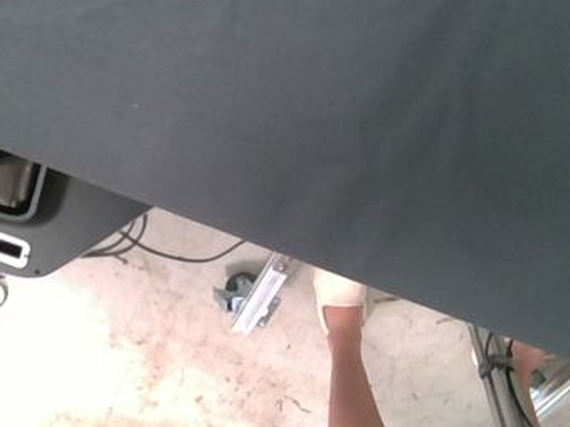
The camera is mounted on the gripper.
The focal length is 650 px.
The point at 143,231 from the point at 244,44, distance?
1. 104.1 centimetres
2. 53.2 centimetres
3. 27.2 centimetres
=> 1.
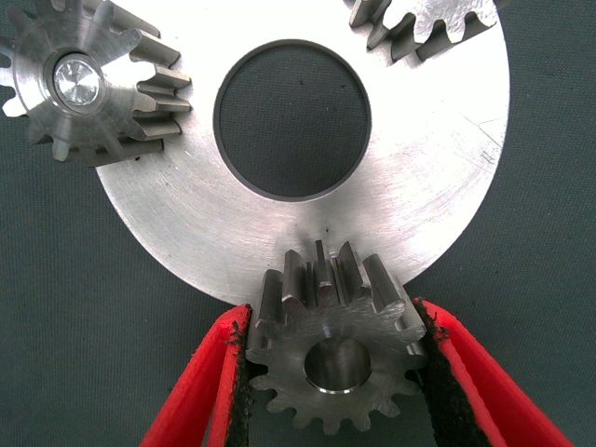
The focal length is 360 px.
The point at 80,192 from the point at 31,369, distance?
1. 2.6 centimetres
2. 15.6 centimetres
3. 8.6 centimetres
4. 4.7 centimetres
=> 3.
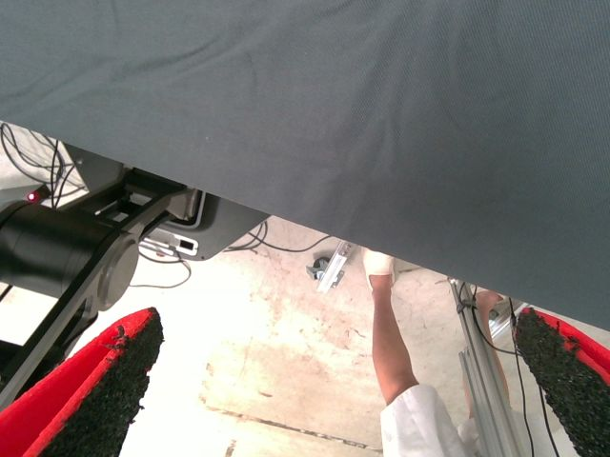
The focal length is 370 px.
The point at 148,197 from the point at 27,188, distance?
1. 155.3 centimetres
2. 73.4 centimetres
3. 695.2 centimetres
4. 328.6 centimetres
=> 2.
